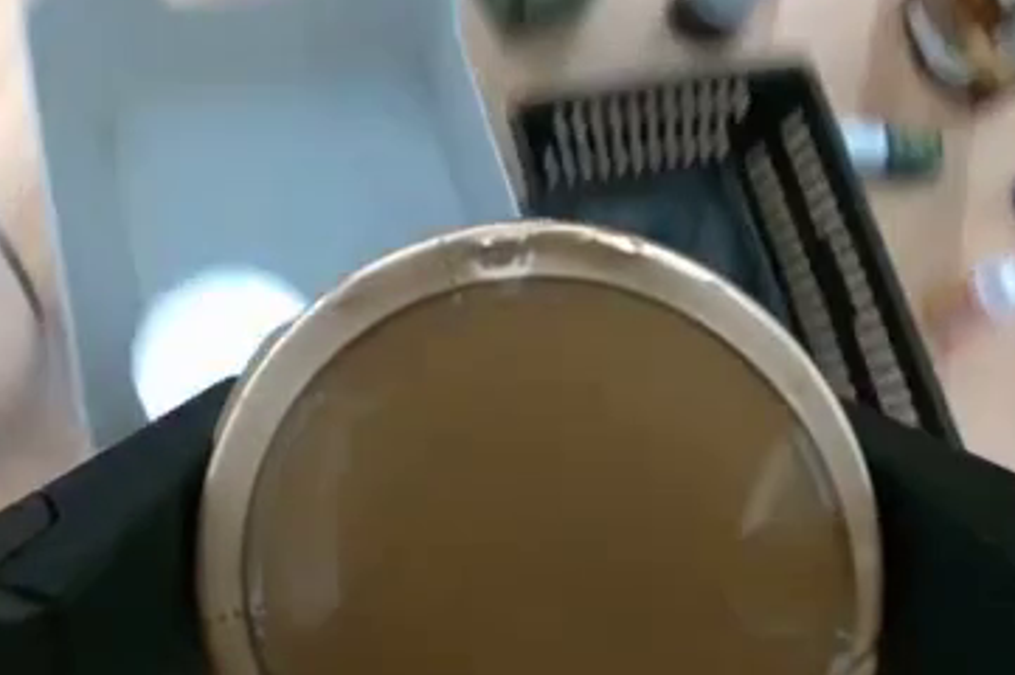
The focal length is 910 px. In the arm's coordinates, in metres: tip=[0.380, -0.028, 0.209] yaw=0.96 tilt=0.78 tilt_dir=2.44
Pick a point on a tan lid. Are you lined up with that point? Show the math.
Tan lid: at (544, 521)
Spot straight below the gripper: (519, 425)
Offset right in the image ≈ -0.003 m
Offset up in the image ≈ -0.015 m
Image right, in the arm's axes = (cos(yaw), sin(yaw)) = (cos(0.96), sin(0.96)) = (0.574, 0.819)
Image up, in the arm's axes = (-sin(yaw), cos(yaw)) = (-0.819, 0.574)
Move = offset right × image right + offset up × image up = -0.003 × (0.574, 0.819) + (-0.015) × (-0.819, 0.574) = (0.011, -0.011) m
Goal = tip + move = (0.380, -0.028) + (0.011, -0.011) = (0.391, -0.039) m
Length of the move = √(0.011² + (-0.011)²) = 0.016 m
Lined up (within 0.02 m)? 0.016 < 0.02, so yes
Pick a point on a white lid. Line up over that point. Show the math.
White lid: at (1010, 274)
Spot straight below the gripper: (519, 425)
Offset right in the image ≈ 0.204 m
Offset up in the image ≈ 0.100 m
Image right, in the arm's axes = (cos(yaw), sin(yaw)) = (cos(0.96), sin(0.96)) = (0.574, 0.819)
Image up, in the arm's axes = (-sin(yaw), cos(yaw)) = (-0.819, 0.574)
Move = offset right × image right + offset up × image up = 0.204 × (0.574, 0.819) + 0.100 × (-0.819, 0.574) = (0.035, 0.224) m
Goal = tip + move = (0.380, -0.028) + (0.035, 0.224) = (0.415, 0.196) m
Length of the move = √(0.035² + 0.224²) = 0.227 m
Lined up before the move (within 0.02 m)? 0.227 ≥ 0.02, so no
